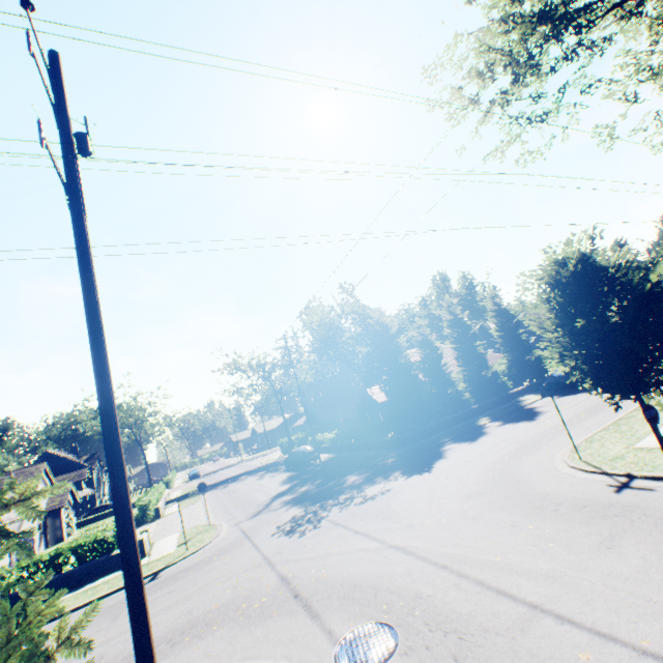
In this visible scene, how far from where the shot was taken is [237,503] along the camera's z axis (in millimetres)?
22328

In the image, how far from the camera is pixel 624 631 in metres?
4.41

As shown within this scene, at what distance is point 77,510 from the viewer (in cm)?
4550

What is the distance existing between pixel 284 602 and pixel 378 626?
293cm

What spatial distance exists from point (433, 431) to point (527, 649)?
68.2 ft

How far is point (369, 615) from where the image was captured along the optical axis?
21.0 feet

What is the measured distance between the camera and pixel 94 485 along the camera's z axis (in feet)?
166

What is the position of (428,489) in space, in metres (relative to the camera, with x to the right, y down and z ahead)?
(3.70, 6.04, 12.68)

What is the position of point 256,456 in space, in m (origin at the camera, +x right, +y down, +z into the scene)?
(-15.15, 25.18, 66.88)

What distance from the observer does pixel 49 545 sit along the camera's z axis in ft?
103

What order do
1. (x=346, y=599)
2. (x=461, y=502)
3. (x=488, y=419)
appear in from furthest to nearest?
(x=488, y=419), (x=461, y=502), (x=346, y=599)

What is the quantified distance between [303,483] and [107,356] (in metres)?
20.0

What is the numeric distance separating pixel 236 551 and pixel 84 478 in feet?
153

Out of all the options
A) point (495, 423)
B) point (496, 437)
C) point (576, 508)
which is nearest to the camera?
point (576, 508)

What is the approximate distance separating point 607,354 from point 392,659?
8207 millimetres

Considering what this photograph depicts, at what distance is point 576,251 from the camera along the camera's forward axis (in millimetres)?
8875

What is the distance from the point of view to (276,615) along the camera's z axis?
292 inches

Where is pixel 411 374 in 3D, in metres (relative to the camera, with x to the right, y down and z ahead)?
(6.38, 3.42, 26.36)

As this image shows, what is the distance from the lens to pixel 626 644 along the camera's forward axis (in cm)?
422

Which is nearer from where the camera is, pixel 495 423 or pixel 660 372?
pixel 660 372

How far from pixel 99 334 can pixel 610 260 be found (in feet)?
38.6

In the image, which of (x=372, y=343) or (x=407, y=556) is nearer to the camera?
(x=407, y=556)

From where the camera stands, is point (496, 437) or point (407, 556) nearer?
point (407, 556)
